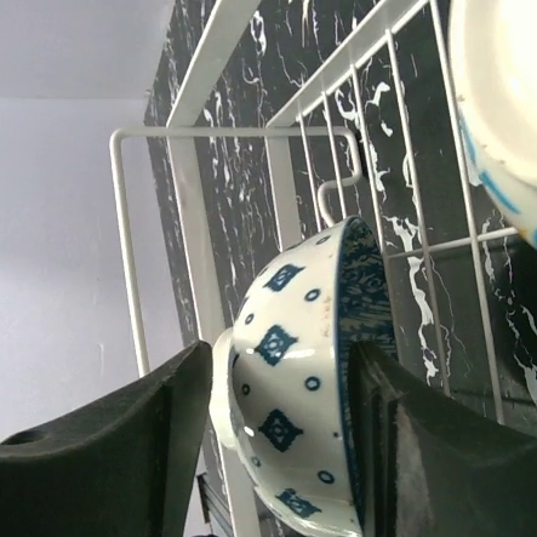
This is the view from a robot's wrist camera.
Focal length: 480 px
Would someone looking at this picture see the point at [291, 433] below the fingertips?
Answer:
Yes.
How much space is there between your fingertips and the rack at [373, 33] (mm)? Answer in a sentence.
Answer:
I'd put it at 124 mm.
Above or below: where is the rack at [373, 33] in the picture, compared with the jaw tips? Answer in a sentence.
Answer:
The rack at [373, 33] appears above the jaw tips in the picture.
